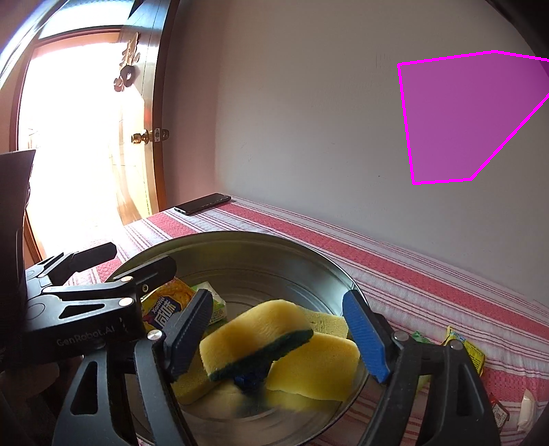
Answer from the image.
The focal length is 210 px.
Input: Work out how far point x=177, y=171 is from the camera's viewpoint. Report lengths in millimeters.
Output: 810 mm.
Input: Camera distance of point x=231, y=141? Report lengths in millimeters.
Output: I'd estimate 590 mm.
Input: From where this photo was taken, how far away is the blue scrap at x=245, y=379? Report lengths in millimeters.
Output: I'd estimate 144 mm.
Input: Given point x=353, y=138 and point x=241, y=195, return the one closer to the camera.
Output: The nearer one is point x=353, y=138.
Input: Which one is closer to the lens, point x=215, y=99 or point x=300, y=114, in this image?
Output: The closer one is point x=300, y=114.
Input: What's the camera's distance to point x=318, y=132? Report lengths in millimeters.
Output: Roughly 435 mm from the viewpoint.
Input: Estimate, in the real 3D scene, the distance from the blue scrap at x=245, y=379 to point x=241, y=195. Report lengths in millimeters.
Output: ~567 mm
